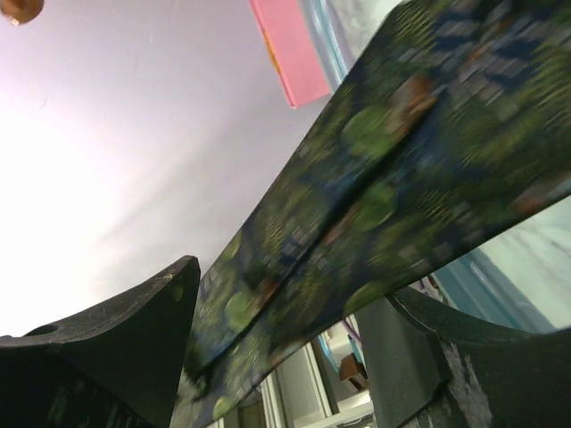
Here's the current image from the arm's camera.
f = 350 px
pixel (x=305, y=374) observed depth: 2.108 m
pixel (x=396, y=238) range from camera: 0.100 m
farther from camera (pixel (x=364, y=412) vs pixel (x=19, y=256)): Pixel (x=364, y=412)
sensor-to-pixel (x=213, y=247) distance: 0.720 m
